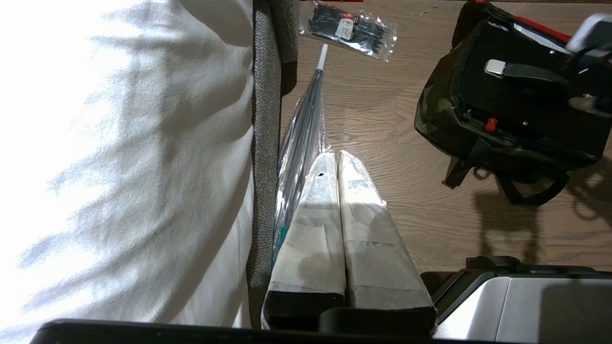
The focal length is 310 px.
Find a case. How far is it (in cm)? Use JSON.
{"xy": [526, 101], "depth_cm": 55.4}
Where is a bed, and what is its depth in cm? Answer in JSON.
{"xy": [120, 157], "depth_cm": 14.9}
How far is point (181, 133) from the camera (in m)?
0.201
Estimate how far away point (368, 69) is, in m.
0.743
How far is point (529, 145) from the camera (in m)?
0.569
